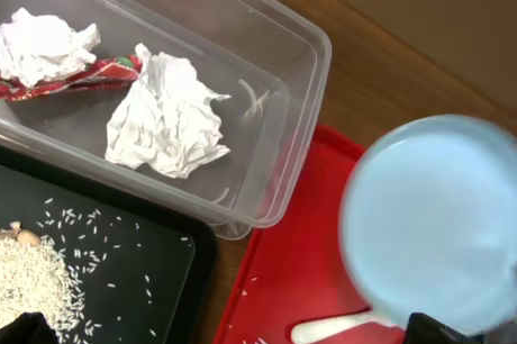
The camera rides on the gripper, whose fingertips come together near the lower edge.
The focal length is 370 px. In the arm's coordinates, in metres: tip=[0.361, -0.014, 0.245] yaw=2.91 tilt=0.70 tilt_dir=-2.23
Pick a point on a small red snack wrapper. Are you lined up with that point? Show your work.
Small red snack wrapper: at (110, 73)
Going straight down, the gripper lands at: (135, 283)
Gap right in the picture ~ -0.034 m
Gap up in the picture ~ 0.184 m
Picture right, in the arm's axes = (cos(yaw), sin(yaw)) = (cos(2.91), sin(2.91)) = (-0.973, 0.230)
Picture up, in the arm's axes = (-sin(yaw), cos(yaw)) = (-0.230, -0.973)
Move = gap right * picture right + gap up * picture up = -0.034 * (-0.973, 0.230) + 0.184 * (-0.230, -0.973) = (-0.009, -0.187) m
Goal = tip + move = (0.361, -0.014) + (-0.009, -0.187) = (0.352, -0.201) m
Length of the move = sqrt((-0.009)**2 + (-0.187)**2) = 0.187 m
Lined up (within 0.02 m)? 0.187 >= 0.02, so no
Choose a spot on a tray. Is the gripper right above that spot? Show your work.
Tray: at (157, 245)
Going straight down, the gripper lands at: (135, 283)
Gap right in the picture ~ 0.019 m
Gap up in the picture ~ 0.034 m
Picture right, in the arm's axes = (cos(yaw), sin(yaw)) = (cos(2.91), sin(2.91)) = (-0.973, 0.230)
Picture up, in the arm's axes = (-sin(yaw), cos(yaw)) = (-0.230, -0.973)
Move = gap right * picture right + gap up * picture up = 0.019 * (-0.973, 0.230) + 0.034 * (-0.230, -0.973) = (-0.026, -0.029) m
Goal = tip + move = (0.361, -0.014) + (-0.026, -0.029) = (0.335, -0.043) m
Length of the move = sqrt((-0.026)**2 + (-0.029)**2) = 0.039 m
Lined up (within 0.02 m)? 0.039 >= 0.02, so no
